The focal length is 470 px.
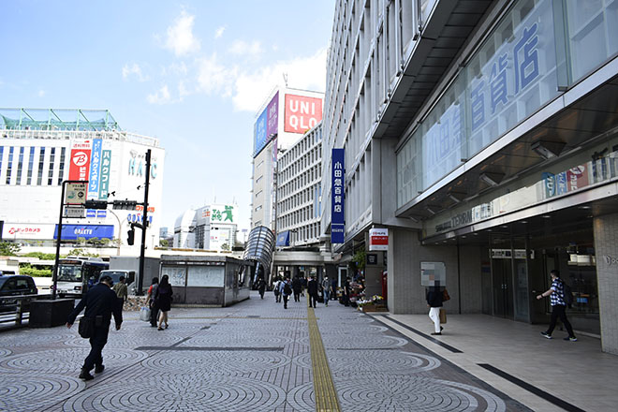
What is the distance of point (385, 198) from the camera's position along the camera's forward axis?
1862 cm

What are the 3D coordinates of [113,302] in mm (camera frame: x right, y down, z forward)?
(-3168, 1572, 7598)

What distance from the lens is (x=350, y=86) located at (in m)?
29.2

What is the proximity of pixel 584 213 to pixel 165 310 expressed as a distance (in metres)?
10.8

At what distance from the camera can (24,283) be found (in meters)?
18.7

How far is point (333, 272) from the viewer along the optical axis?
64.7 metres

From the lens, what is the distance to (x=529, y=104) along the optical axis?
774 centimetres

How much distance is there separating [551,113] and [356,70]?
21.2m

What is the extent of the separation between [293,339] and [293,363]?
3.14 meters

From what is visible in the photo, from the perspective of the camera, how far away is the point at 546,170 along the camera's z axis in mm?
9148

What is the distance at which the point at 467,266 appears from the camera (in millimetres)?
18703

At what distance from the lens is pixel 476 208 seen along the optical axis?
1315cm

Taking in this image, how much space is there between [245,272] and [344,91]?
59.4 ft

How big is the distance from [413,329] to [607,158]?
7.73 meters

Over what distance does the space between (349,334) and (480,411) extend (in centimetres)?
704

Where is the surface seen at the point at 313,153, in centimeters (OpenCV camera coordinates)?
(66, -833, 7369)

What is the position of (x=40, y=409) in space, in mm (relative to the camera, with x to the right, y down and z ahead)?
(-3039, 2307, 5305)

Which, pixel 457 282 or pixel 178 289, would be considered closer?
pixel 457 282

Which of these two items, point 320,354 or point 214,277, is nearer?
point 320,354

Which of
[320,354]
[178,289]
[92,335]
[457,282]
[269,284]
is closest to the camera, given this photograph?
[92,335]

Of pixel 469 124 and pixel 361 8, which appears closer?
pixel 469 124

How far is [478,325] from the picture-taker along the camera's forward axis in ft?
47.2

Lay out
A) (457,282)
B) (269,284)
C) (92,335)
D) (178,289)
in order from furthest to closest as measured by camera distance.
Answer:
1. (269,284)
2. (178,289)
3. (457,282)
4. (92,335)
